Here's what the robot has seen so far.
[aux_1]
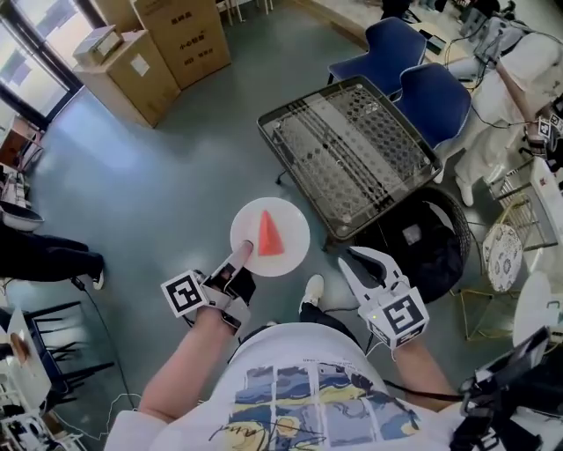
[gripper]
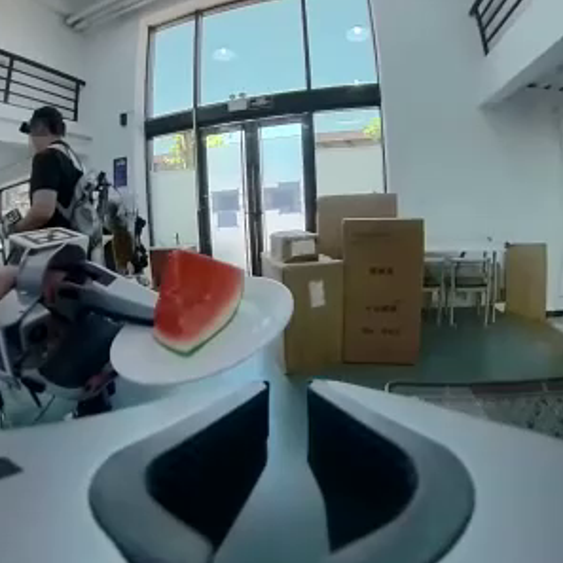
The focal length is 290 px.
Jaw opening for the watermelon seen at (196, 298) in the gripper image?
Side to side, the width of the watermelon seen at (196, 298) in the gripper image is about 0.058 meters.
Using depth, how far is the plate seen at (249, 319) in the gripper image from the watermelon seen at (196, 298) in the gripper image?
Straight-line distance, the plate seen at (249, 319) in the gripper image to the watermelon seen at (196, 298) in the gripper image: 0.043 meters.
